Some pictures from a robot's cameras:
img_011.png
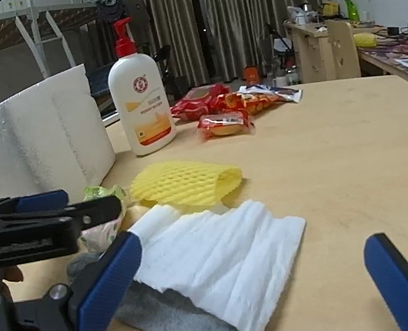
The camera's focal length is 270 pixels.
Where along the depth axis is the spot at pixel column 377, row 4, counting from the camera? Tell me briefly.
Somewhere near 136.8 centimeters.
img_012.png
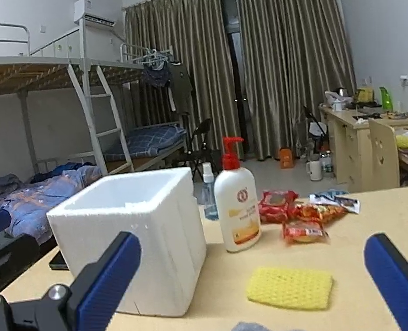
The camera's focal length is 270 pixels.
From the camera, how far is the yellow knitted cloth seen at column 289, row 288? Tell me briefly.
Looks like 30.9 centimeters.
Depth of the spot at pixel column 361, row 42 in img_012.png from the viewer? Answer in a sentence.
That's 250.6 centimeters.
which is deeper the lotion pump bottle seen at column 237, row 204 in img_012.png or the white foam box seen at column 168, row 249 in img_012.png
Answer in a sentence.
My answer is the lotion pump bottle.
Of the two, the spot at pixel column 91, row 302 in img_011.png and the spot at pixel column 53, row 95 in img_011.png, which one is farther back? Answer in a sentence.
The spot at pixel column 53, row 95 in img_011.png sits farther back.
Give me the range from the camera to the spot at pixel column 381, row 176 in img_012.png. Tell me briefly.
Somewhere near 95.7 centimeters.
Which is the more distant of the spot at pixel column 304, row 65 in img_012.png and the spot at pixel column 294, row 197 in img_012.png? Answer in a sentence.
I'd go with the spot at pixel column 304, row 65 in img_012.png.
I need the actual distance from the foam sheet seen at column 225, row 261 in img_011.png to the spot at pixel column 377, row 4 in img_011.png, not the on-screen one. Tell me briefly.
About 209.0 centimeters, straight-line.
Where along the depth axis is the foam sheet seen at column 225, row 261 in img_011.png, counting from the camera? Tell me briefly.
About 16.1 centimeters.
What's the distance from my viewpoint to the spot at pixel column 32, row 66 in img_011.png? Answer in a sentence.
The depth is 260.2 centimeters.
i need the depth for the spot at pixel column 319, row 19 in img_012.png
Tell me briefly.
About 309.6 centimeters from the camera.
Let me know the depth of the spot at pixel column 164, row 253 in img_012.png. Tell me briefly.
Close to 29.9 centimeters.
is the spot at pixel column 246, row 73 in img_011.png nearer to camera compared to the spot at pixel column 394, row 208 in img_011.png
nope
